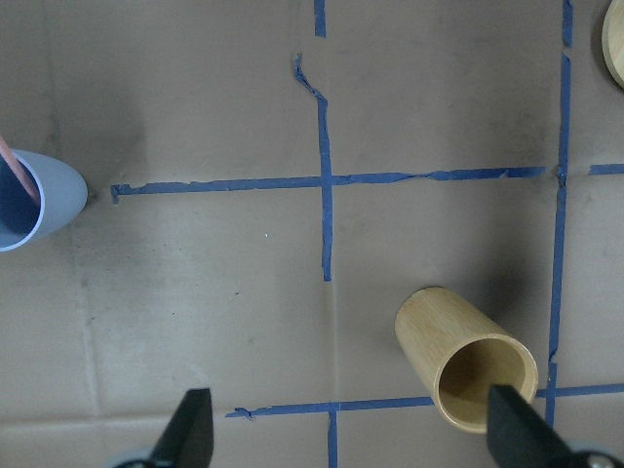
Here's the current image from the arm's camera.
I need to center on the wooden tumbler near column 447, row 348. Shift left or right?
right
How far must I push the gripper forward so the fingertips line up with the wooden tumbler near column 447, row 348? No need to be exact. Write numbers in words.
eighteen centimetres
